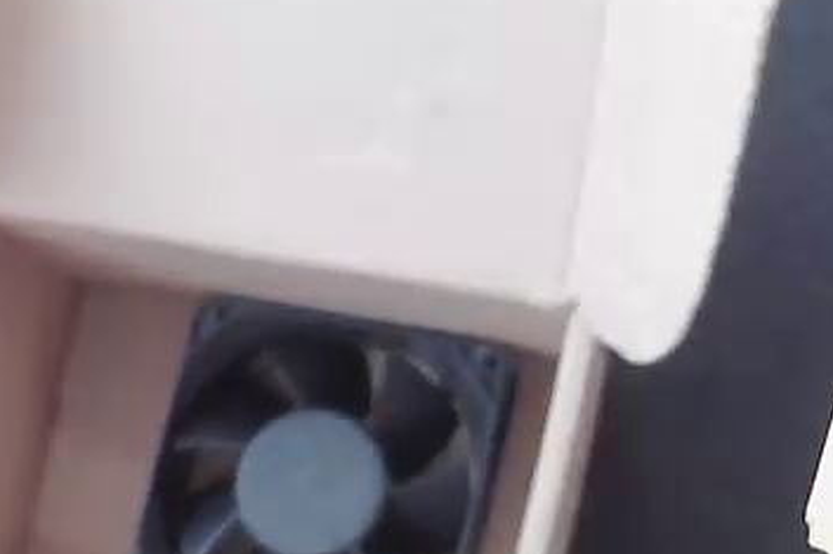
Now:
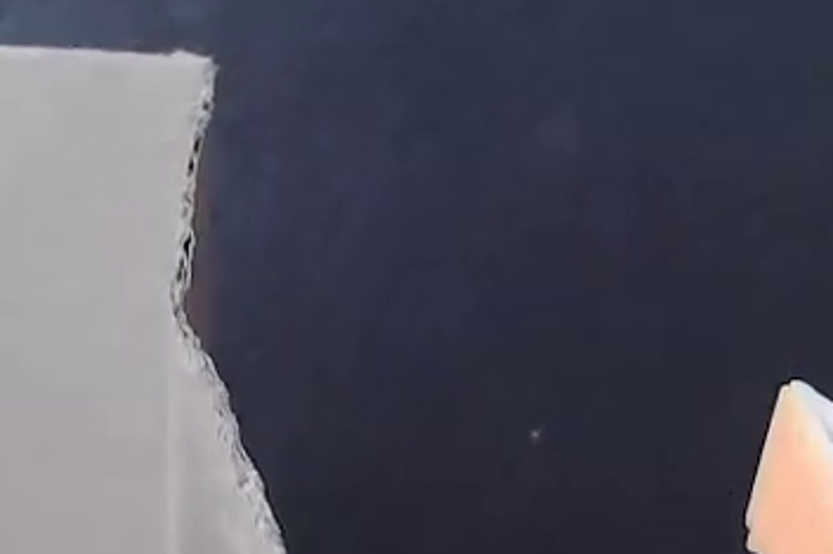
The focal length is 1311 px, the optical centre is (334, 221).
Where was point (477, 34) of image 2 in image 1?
out of view
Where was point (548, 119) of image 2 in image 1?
out of view
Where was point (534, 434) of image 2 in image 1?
hidden
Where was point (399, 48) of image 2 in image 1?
out of view
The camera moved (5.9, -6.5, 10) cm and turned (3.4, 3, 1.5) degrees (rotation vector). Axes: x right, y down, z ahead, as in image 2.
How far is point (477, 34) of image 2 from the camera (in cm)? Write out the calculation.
Match in image 1: out of view, so can't triangulate
Depth by eye ≈ 33.2 cm
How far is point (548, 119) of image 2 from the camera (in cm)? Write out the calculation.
Match in image 1: out of view, so can't triangulate
Depth by eye ≈ 32.0 cm
